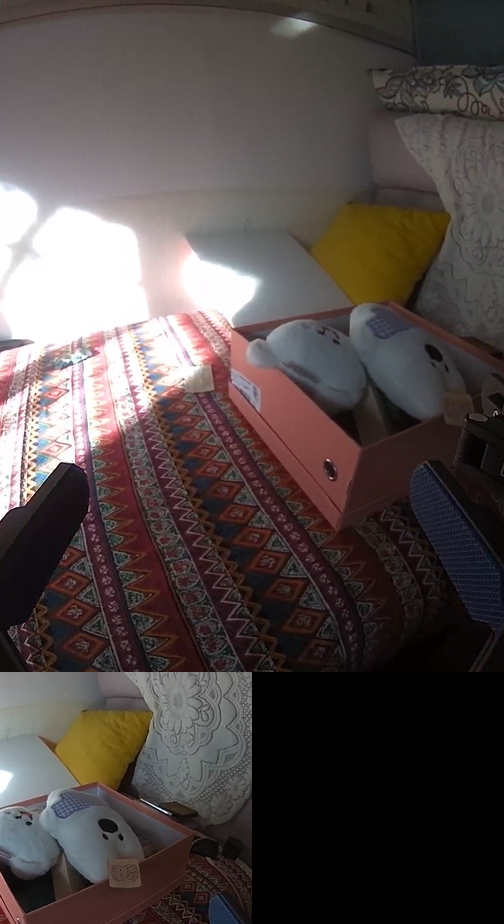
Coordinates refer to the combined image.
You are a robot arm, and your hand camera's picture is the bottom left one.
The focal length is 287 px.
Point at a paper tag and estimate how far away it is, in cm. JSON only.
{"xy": [124, 871], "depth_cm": 43.7}
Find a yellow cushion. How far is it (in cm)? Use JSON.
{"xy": [103, 745], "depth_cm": 88.7}
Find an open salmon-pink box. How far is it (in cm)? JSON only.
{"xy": [99, 910], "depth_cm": 44.1}
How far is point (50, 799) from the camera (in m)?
0.519
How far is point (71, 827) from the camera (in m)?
0.471
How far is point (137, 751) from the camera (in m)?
0.882
